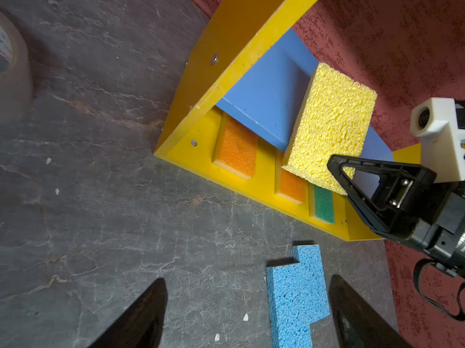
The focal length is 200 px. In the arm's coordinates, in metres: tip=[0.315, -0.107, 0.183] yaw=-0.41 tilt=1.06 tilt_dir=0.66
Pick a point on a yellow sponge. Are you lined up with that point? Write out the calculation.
Yellow sponge: pixel (334, 116)
Where the gripper would land if it went straight down: (138, 276)
Offset right in the picture ≈ 0.116 m
Offset up in the picture ≈ 0.146 m
Picture right, in the arm's axes = (cos(yaw), sin(yaw)) = (cos(-0.41), sin(-0.41)) = (0.917, -0.399)
Picture up, in the arm's axes = (-sin(yaw), cos(yaw)) = (0.399, 0.917)
Move = offset right × picture right + offset up × picture up = 0.116 × (0.917, -0.399) + 0.146 × (0.399, 0.917) = (0.165, 0.088) m
New position = tip + move = (0.315, -0.107) + (0.165, 0.088) = (0.480, -0.019) m
Length of the move = √(0.165² + 0.088²) = 0.187 m
Lined up (within 0.02 m)? 0.187 ≥ 0.02, so no
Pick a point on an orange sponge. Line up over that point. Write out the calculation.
Orange sponge: pixel (237, 140)
Where the gripper would land if it went straight down: (138, 276)
Offset right in the picture ≈ 0.100 m
Offset up in the picture ≈ 0.182 m
Picture right, in the arm's axes = (cos(yaw), sin(yaw)) = (cos(-0.41), sin(-0.41)) = (0.917, -0.399)
Picture up, in the arm's axes = (-sin(yaw), cos(yaw)) = (0.399, 0.917)
Move = offset right × picture right + offset up × picture up = 0.100 × (0.917, -0.399) + 0.182 × (0.399, 0.917) = (0.164, 0.127) m
New position = tip + move = (0.315, -0.107) + (0.164, 0.127) = (0.479, 0.020) m
Length of the move = √(0.164² + 0.127²) = 0.207 m
Lined up before the move (within 0.02 m)? 0.207 ≥ 0.02, so no
